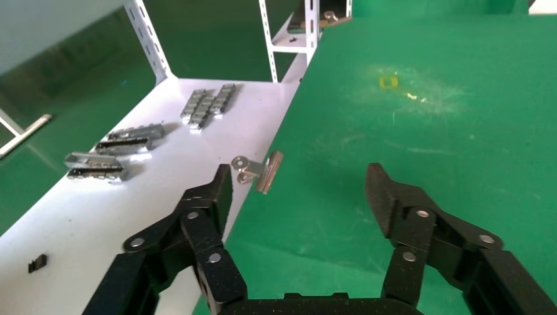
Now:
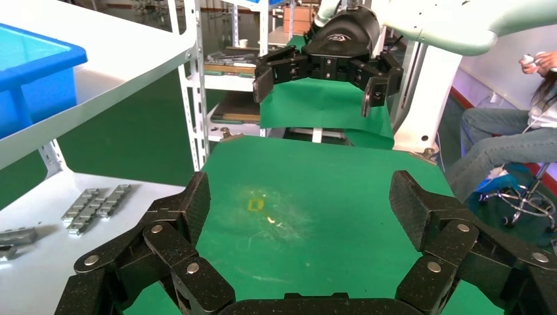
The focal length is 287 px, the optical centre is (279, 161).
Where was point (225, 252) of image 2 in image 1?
[368, 127]
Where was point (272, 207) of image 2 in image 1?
[409, 83]
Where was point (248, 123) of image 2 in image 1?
hidden
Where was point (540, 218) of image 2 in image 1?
out of view
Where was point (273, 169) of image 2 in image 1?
[399, 47]
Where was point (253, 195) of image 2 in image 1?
[383, 73]
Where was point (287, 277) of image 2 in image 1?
[449, 149]
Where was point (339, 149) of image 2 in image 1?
[478, 20]
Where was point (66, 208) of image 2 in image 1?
[181, 107]
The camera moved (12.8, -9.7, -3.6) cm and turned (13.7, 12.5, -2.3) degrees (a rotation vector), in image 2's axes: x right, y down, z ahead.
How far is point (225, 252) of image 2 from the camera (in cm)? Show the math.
Same point in image 1: (368, 127)
Lens distortion: small
With the camera's turn undone = (368, 127) rotated by (-13.7, -12.5, 2.3) degrees = (302, 198)
Disparity in x = 302 - 225 = 77 px
Pixels from centre = 302 - 279 = 23 px
Depth = (focal length * move right - pixels from centre * move ahead) / disparity = (287 * 12.8 - 23 * (-3.6)) / 77 = (3673.6 - (-82.8)) / 77 = 3756.4 / 77 = 48.8 cm
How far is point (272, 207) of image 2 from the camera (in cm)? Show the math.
Same point in image 1: (409, 83)
Lens distortion: small
With the camera's turn undone = (409, 83) rotated by (-13.7, -12.5, 2.3) degrees = (338, 160)
Disparity in x = 338 - 272 = 66 px
Pixels from centre = 338 - 279 = 59 px
Depth = (focal length * move right - pixels from centre * move ahead) / disparity = (287 * 12.8 - 59 * (-3.6)) / 66 = (3673.6 - (-212.4)) / 66 = 3886 / 66 = 58.9 cm
